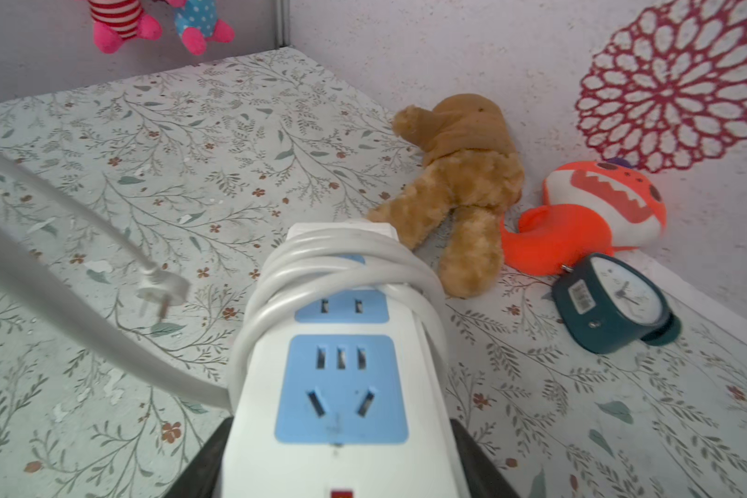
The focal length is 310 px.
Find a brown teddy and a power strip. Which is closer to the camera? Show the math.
Brown teddy: at (470, 180), depth ≈ 34.8 cm
Power strip: at (343, 468), depth ≈ 6.9 cm
Compare the depths: 6.9 < 34.8
Answer: power strip
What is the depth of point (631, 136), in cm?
39.1
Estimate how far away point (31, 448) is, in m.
0.24
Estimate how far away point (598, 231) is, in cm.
35.0
